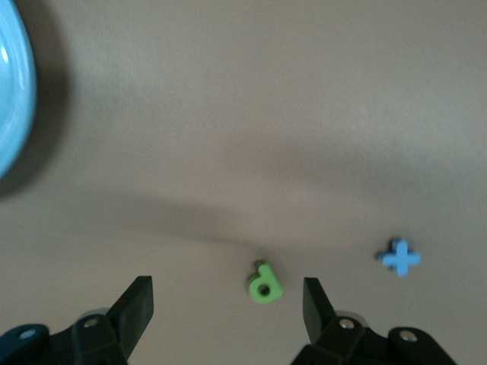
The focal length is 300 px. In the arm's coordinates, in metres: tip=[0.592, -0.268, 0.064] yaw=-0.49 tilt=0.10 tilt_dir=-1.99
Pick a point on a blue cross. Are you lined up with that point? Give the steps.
Blue cross: at (400, 258)
Spot straight below the gripper: (232, 247)
Offset right in the picture ≈ 0.133 m
Offset up in the picture ≈ -0.009 m
Picture right, in the arm's axes = (cos(yaw), sin(yaw)) = (cos(-0.49), sin(-0.49)) = (0.882, -0.471)
Picture up, in the arm's axes = (-sin(yaw), cos(yaw)) = (0.471, 0.882)
Move = offset right * picture right + offset up * picture up = 0.133 * (0.882, -0.471) + (-0.009) * (0.471, 0.882) = (0.113, -0.071) m
Goal = tip + move = (0.592, -0.268) + (0.113, -0.071) = (0.705, -0.339) m
Distance to move = sqrt(0.113^2 + (-0.071)^2) = 0.133 m
Lined up (within 0.02 m)? 0.133 >= 0.02, so no
